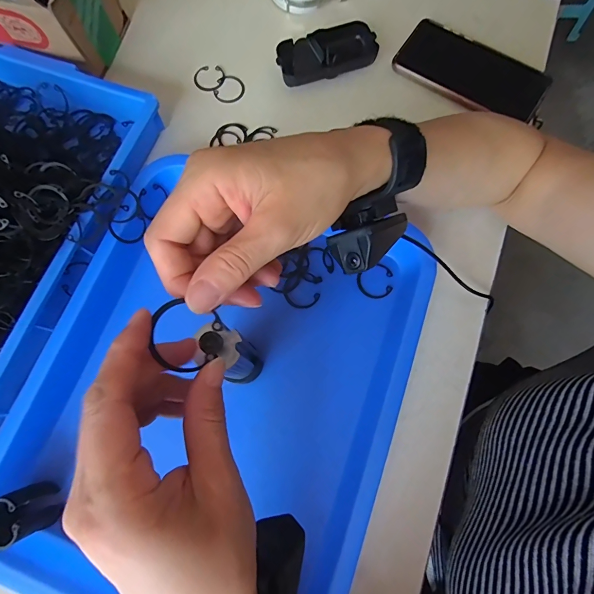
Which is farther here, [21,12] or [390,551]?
[21,12]

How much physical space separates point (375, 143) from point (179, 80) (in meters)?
0.344

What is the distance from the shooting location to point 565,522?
20.1cm

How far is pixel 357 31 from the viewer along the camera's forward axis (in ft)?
1.353

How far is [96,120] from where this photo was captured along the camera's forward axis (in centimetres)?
40.2

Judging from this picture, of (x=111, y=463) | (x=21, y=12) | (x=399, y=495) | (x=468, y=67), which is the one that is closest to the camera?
(x=111, y=463)

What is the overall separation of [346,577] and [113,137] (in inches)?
18.88

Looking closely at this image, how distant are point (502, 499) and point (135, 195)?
398 millimetres

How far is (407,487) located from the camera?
1.018 ft

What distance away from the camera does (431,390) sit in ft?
1.074

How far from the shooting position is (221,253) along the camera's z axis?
16.5 cm

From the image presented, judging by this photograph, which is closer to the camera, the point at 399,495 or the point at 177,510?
the point at 177,510

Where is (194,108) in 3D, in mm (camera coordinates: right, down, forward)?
(-119, -219, 412)

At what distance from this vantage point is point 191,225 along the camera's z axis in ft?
0.554

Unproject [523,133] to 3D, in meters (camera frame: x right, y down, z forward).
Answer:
(0.182, -0.131, 0.287)

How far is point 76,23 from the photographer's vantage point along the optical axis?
0.372 metres

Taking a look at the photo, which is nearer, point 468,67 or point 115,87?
point 115,87

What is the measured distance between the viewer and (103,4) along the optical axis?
40.2 cm

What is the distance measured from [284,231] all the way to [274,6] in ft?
1.456

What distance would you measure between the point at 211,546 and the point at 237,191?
0.150 meters

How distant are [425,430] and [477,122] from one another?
25.6cm

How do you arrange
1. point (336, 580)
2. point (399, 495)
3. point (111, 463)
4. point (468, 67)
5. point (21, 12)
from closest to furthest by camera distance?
point (111, 463)
point (336, 580)
point (399, 495)
point (21, 12)
point (468, 67)

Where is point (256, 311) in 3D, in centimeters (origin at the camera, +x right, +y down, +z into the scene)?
(-3.9, 1.4, 34.2)
